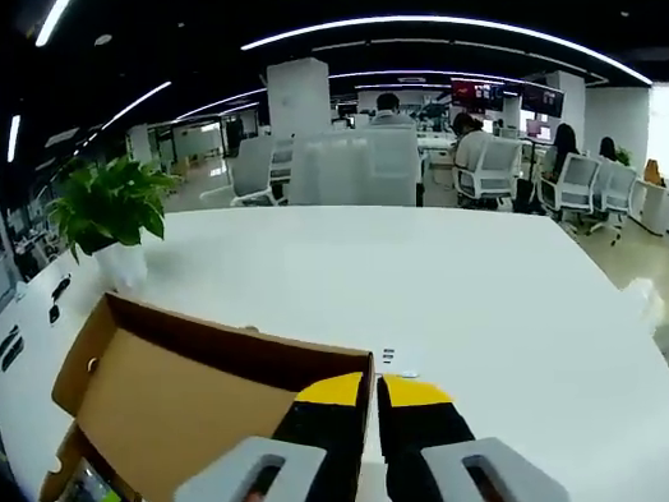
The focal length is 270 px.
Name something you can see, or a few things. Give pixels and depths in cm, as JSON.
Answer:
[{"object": "table", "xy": [494, 289], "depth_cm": 41.3}]

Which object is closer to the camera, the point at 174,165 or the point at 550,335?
the point at 550,335

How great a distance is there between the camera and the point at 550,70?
10.711 ft

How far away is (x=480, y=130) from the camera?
6.712 ft

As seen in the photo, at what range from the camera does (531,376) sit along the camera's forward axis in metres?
0.24

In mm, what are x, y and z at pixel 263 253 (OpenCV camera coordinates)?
(-170, 6, 630)

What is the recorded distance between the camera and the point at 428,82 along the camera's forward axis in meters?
4.64

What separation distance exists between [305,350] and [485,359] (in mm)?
270

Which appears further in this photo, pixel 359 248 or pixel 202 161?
pixel 202 161

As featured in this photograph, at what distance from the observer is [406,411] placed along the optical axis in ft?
0.25

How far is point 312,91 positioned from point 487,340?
5783mm

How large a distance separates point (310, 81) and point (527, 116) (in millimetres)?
4225

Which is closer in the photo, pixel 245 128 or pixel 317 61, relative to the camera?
pixel 317 61

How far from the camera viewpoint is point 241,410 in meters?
0.14

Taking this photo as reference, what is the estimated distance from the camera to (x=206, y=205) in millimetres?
1753

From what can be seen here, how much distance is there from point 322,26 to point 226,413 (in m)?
4.13

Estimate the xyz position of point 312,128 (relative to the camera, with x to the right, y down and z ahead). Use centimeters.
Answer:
(-50.8, -254.5, 519.2)

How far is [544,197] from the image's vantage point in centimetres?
201.3
